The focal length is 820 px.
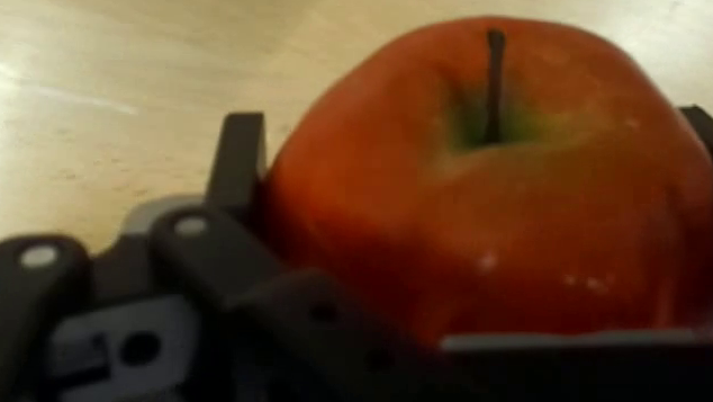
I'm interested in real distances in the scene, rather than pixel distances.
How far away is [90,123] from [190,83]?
0.119 feet

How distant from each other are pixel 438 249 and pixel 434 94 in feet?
0.096

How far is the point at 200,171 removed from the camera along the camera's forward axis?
27.3cm

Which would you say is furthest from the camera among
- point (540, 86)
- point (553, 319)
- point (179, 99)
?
point (179, 99)

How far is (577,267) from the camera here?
0.112 metres

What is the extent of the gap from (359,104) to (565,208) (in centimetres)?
3.7

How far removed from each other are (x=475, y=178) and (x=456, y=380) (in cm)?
4.4

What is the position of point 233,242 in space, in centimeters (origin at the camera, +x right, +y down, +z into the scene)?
(-1.6, 0.5, 10.9)

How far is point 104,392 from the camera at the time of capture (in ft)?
0.359

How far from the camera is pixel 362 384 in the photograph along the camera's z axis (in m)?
0.080

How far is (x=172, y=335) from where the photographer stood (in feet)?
0.361

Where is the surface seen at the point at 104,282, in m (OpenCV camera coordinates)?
(-0.033, 0.011, 0.110)

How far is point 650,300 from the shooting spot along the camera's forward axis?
0.375ft

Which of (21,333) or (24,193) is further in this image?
(24,193)

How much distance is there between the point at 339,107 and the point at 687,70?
0.158 meters

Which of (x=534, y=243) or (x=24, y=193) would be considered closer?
(x=534, y=243)

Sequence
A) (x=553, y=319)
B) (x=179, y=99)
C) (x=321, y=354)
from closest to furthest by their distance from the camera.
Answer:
(x=321, y=354)
(x=553, y=319)
(x=179, y=99)

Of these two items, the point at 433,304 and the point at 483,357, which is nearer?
the point at 483,357

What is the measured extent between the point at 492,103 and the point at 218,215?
0.047 meters

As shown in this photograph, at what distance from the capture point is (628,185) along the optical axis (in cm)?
11.8

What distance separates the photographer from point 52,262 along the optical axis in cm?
10.5

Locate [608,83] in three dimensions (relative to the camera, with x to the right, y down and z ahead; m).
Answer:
(0.040, -0.019, 0.131)

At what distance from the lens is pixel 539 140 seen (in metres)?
0.127
